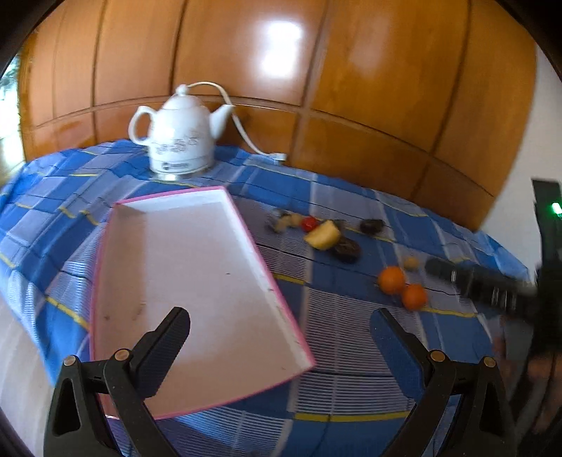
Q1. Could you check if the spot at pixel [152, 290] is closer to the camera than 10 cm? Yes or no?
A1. No.

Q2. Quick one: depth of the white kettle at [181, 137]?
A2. 34.4 cm.

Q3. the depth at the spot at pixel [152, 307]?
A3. 19.3 cm.

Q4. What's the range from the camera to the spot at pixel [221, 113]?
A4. 37.5 cm.

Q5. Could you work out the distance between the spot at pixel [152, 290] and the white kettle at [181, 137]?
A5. 29.3 cm.

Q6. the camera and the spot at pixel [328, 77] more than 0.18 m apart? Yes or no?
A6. Yes.

